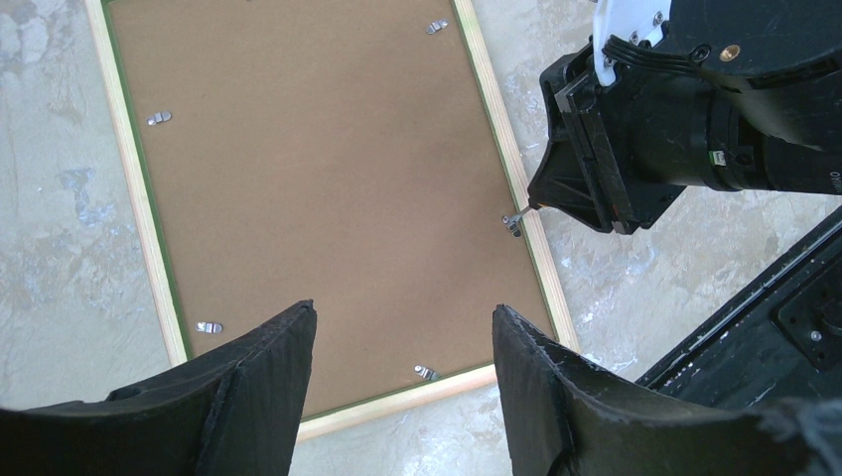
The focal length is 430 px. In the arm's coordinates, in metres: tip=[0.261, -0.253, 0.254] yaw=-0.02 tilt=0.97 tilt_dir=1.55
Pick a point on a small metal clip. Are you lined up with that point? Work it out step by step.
Small metal clip: pixel (211, 327)
Going straight down, the gripper lands at: (412, 301)
Offset right in the picture ~ -0.171 m
Offset up in the picture ~ -0.024 m
Picture right, in the arm's axes = (cos(yaw), sin(yaw)) = (cos(-0.02), sin(-0.02)) = (1.000, -0.020)
Picture up, in the arm's axes = (-sin(yaw), cos(yaw)) = (0.020, 1.000)
Move = offset right * picture right + offset up * picture up = -0.171 * (1.000, -0.020) + (-0.024) * (0.020, 1.000) = (-0.171, -0.021) m
New position = tip + move = (0.261, -0.253) + (-0.171, -0.021) = (0.090, -0.274) m
Length of the move = sqrt((-0.171)**2 + (-0.021)**2) = 0.172 m
Lined up (within 0.02 m)? 0.172 >= 0.02, so no
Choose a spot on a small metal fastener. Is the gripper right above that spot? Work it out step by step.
Small metal fastener: pixel (440, 24)
Going straight down, the gripper lands at: (412, 301)
Offset right in the picture ~ 0.024 m
Offset up in the picture ~ 0.257 m
Picture right, in the arm's axes = (cos(yaw), sin(yaw)) = (cos(-0.02), sin(-0.02)) = (1.000, -0.020)
Picture up, in the arm's axes = (-sin(yaw), cos(yaw)) = (0.020, 1.000)
Move = offset right * picture right + offset up * picture up = 0.024 * (1.000, -0.020) + 0.257 * (0.020, 1.000) = (0.029, 0.257) m
New position = tip + move = (0.261, -0.253) + (0.029, 0.257) = (0.290, 0.004) m
Length of the move = sqrt(0.029**2 + 0.257**2) = 0.259 m
Lined up (within 0.02 m)? 0.259 >= 0.02, so no
